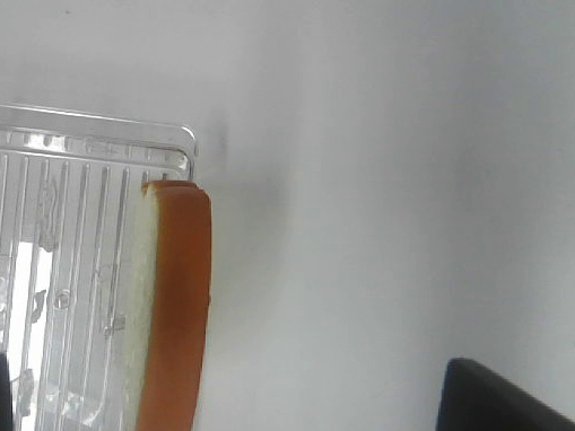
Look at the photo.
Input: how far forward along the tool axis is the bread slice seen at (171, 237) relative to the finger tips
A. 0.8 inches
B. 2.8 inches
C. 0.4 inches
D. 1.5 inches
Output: B
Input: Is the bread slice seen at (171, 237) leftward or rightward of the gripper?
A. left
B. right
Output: A
